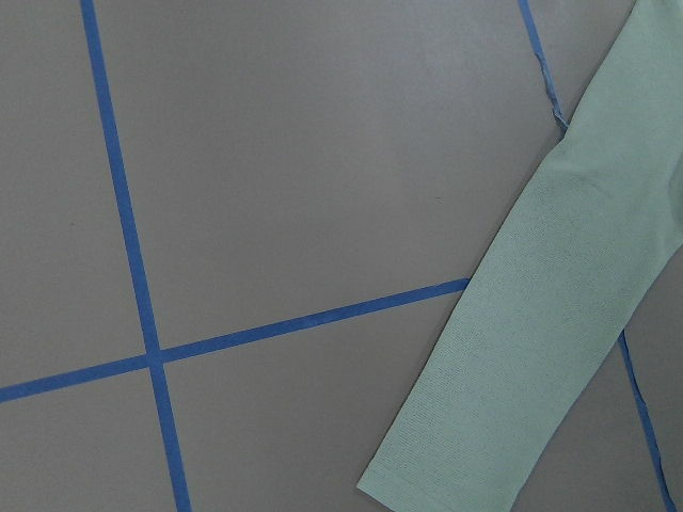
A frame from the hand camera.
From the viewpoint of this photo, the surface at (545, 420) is 16.8 inches away.
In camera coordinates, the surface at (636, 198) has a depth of 18.9 inches.
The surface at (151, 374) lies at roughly 14.5 inches from the camera.
